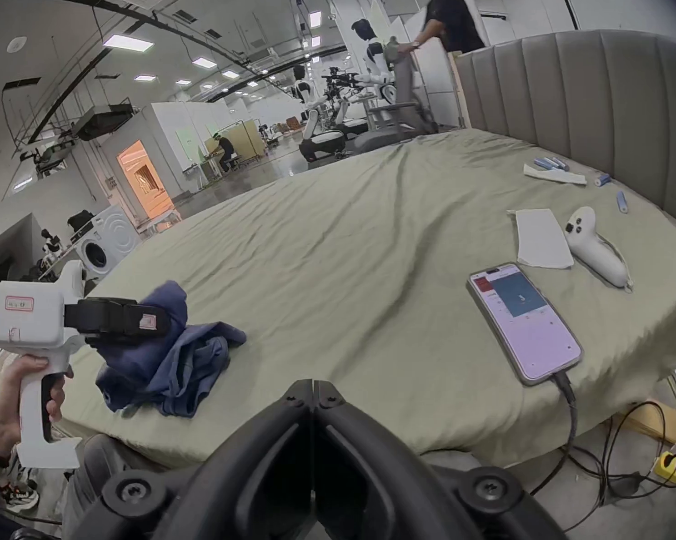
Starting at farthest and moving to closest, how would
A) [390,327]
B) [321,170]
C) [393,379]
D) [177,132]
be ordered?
[177,132]
[321,170]
[390,327]
[393,379]

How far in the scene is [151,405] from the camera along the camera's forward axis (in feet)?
0.80

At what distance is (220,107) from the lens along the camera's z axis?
657.5 centimetres

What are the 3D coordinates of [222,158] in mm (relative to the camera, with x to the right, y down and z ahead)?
(-3469, -3491, 6972)

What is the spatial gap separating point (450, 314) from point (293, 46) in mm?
9110

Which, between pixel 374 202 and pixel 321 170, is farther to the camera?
pixel 321 170

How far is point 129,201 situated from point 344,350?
907.1 centimetres

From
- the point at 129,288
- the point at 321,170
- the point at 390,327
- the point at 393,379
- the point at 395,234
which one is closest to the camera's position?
the point at 393,379

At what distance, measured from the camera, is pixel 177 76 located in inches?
217.58

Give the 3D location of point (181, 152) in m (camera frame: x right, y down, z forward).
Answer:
(-4.487, -3.492, 6.121)

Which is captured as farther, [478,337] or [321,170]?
[321,170]

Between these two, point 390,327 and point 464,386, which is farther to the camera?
point 390,327

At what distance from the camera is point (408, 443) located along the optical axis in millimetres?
169

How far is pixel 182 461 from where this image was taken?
0.626 feet

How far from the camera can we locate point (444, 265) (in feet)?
1.06

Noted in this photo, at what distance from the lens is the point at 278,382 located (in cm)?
24.8

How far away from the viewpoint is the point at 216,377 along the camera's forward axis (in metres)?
0.27

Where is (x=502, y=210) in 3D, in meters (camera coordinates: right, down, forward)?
(0.284, -0.101, 0.383)

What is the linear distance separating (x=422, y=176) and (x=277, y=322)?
1.702 ft

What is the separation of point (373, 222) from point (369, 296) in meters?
0.20

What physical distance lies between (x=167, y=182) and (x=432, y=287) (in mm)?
8331

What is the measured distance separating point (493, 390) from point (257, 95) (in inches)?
348.09

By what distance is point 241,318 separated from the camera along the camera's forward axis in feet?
1.17
